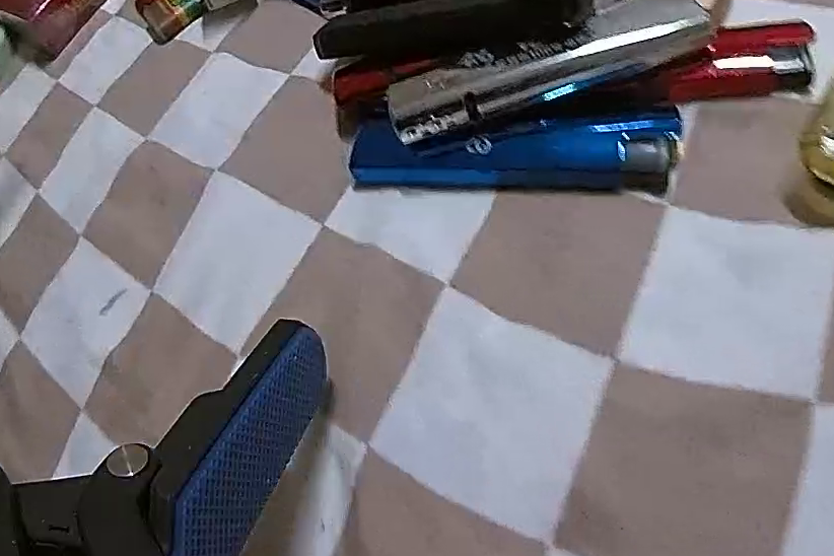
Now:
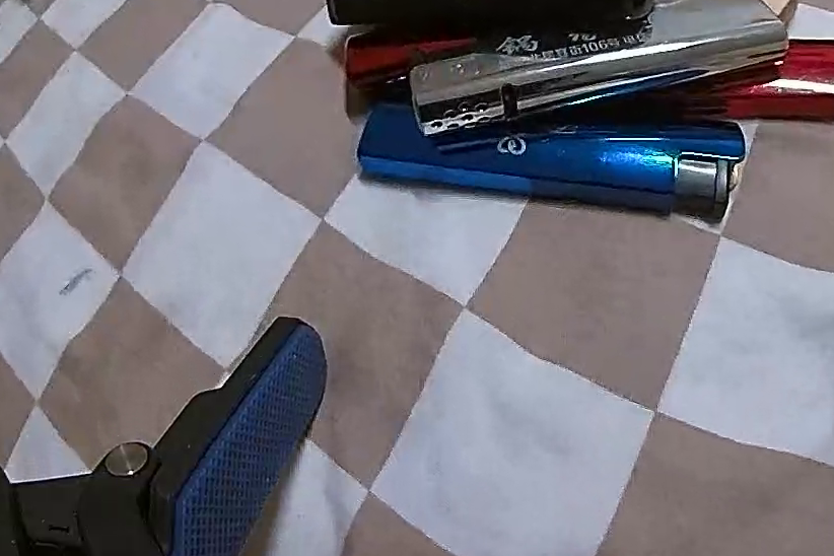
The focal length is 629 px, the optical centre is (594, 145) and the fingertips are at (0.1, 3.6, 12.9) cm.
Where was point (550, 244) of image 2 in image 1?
[518, 225]
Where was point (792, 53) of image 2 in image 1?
[723, 39]
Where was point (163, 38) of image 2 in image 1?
[174, 87]
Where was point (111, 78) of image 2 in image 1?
[129, 127]
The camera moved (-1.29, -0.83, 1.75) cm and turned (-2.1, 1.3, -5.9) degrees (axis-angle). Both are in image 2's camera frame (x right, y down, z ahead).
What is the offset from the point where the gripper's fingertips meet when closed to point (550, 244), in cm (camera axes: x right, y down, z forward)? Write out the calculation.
Match in image 1: (518, 225)
Lens distortion: small
With the camera's turn undone = (518, 225) rotated by (2.1, -1.3, 5.9) degrees = (497, 193)
Parallax in x = 497 − 550 = -53 px
Pixels from centre = 497 − 594 = -97 px
Depth = (focal length × move right − pixels from centre × move ahead) ÷ parallax = (629 × (-1.29) − (-97) × 1.75) ÷ (-53) = (-811.41 − (-169.75)) ÷ (-53) = -641.66 ÷ (-53) = 12.1 cm
Right of the camera = (x − centre x) × depth ÷ focal length = (550 − 594) × 12.1 ÷ 629 = -0.8 cm
Down from the camera = (y − centre y) × depth ÷ focal length = (244 − 145) × 12.1 ÷ 629 = 1.9 cm
Offset = (right, down, depth) − fingertips = (-0.8, 1.9, 12.1) − (0.1, 3.6, 12.9) = (-0.9, -1.7, -0.8) cm
Would the fingertips close on that exact spot? no
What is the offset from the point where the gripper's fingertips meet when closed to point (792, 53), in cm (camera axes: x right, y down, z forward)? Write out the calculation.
Match in image 1: (723, 39)
Lens distortion: small
With the camera's turn undone = (723, 39) rotated by (2.1, -1.3, 5.9) degrees = (720, 29)
Parallax in x = 720 − 792 = -72 px
Pixels from centre = 720 − 594 = 126 px
Depth = (focal length × move right − pixels from centre × move ahead) ÷ parallax = (629 × (-1.29) − 126 × 1.75) ÷ (-72) = (-811.41 − 220.5) ÷ (-72) = -1031.91 ÷ (-72) = 14.3 cm
Right of the camera ≈ 4.7 cm
Down from the camera ≈ -2.2 cm
Offset = (right, down, depth) − fingertips = (4.7, -2.2, 14.3) − (0.1, 3.6, 12.9) = (4.6, -5.8, 1.4) cm
Would the fingertips close on that exact spot? no
